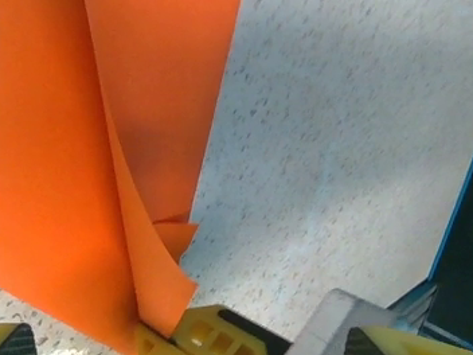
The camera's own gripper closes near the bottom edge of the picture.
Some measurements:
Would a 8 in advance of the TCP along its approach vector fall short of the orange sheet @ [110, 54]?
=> No.
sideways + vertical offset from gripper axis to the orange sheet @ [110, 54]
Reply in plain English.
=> Aligning the claw with the orange sheet @ [110, 54] in gripper coordinates takes 2.8 cm to the left and 2.2 cm up.
